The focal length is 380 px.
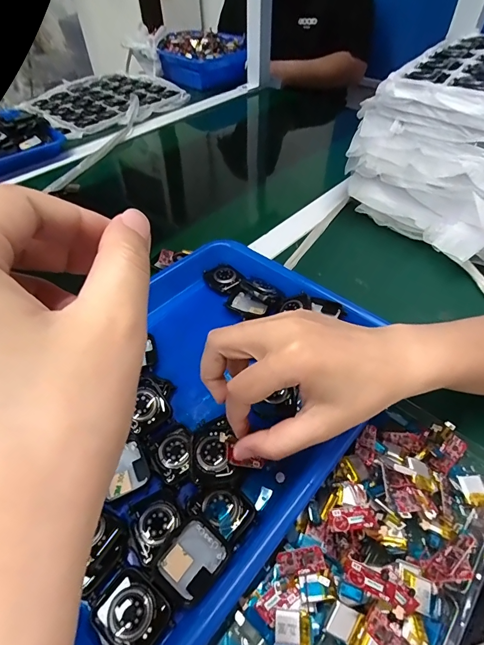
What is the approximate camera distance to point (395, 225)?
0.485m

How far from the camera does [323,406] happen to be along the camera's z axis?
221 mm

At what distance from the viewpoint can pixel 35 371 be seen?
0.276 feet

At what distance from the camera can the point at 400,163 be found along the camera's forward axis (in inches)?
17.55

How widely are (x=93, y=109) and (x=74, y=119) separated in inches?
2.53

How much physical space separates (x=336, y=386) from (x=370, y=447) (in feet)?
0.327

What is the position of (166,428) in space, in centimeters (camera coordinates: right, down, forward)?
(-5.9, 8.3, 29.3)

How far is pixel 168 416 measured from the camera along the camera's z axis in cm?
29.8

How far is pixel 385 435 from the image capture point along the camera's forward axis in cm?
29.9

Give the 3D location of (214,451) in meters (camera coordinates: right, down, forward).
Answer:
(-0.019, 0.092, 0.268)

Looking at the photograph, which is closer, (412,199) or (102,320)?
(102,320)

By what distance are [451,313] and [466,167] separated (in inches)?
6.18

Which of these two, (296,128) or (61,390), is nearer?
(61,390)

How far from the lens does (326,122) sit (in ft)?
3.964

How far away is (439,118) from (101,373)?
46.3 centimetres

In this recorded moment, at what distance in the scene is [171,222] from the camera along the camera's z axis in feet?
7.057

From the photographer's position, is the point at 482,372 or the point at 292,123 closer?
the point at 482,372

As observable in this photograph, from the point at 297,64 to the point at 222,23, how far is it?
454 millimetres

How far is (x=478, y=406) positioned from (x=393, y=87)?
352 mm

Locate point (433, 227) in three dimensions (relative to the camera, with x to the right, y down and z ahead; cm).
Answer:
(23.1, -11.5, 45.4)

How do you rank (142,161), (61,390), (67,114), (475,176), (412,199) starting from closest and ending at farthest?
(61,390), (475,176), (412,199), (67,114), (142,161)

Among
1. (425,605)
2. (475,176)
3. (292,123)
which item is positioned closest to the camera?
(425,605)

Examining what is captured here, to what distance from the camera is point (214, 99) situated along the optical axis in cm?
81.5
